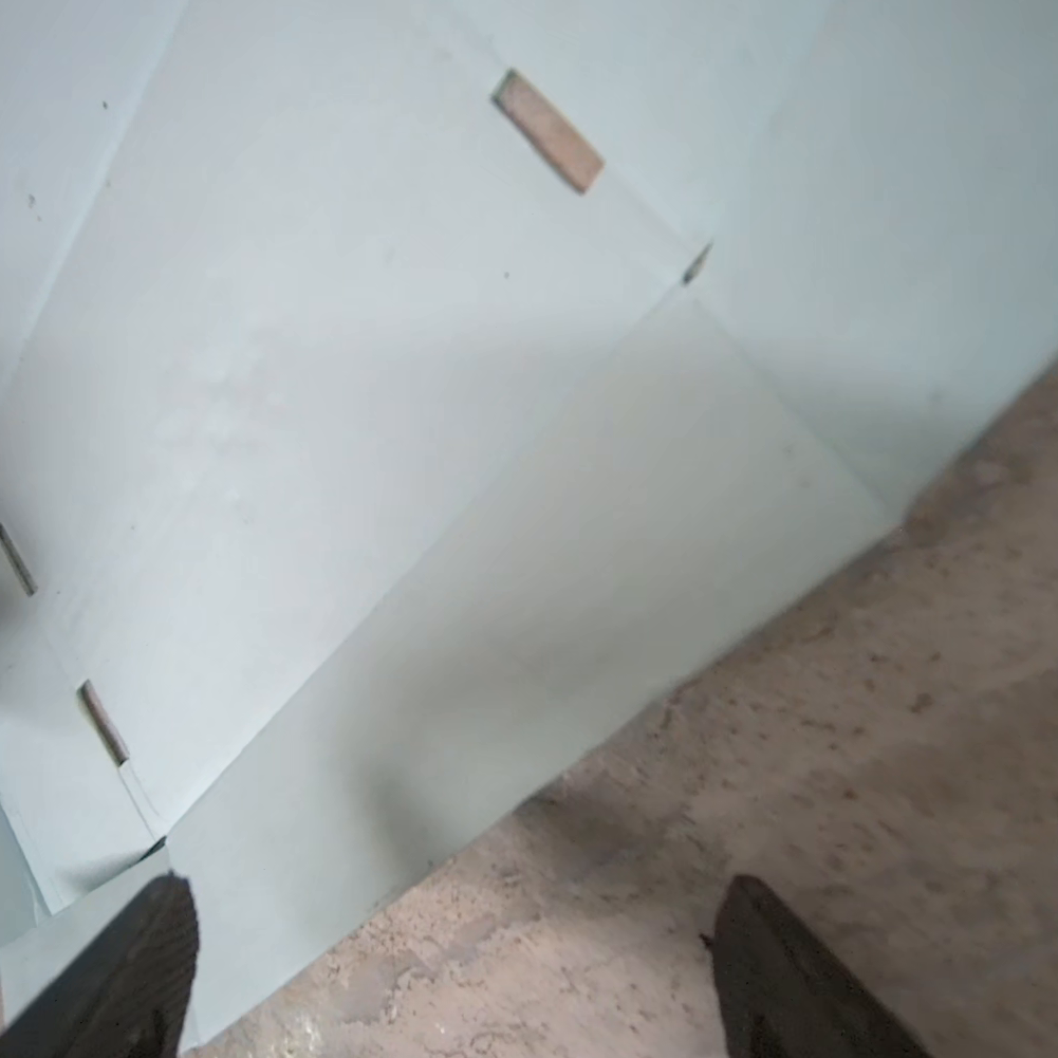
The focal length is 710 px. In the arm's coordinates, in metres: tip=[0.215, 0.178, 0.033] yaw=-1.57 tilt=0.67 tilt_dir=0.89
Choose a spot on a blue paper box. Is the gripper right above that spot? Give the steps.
Blue paper box: pixel (395, 322)
Going straight down, the gripper lands at: (506, 841)
Gap right in the picture ≈ -0.016 m
Gap up in the picture ≈ 0.076 m
Picture right, in the arm's axes = (cos(yaw), sin(yaw)) = (cos(-1.57), sin(-1.57)) = (0.001, -1.000)
Picture up, in the arm's axes = (-sin(yaw), cos(yaw)) = (1.000, 0.001)
Move = gap right × picture right + gap up × picture up = -0.016 × (0.001, -1.000) + 0.076 × (1.000, 0.001) = (0.076, 0.016) m
New position = tip + move = (0.215, 0.178) + (0.076, 0.016) = (0.291, 0.194) m
Distance to move = √(0.076² + 0.016²) = 0.078 m
Lined up (within 0.02 m)? 0.078 ≥ 0.02, so no
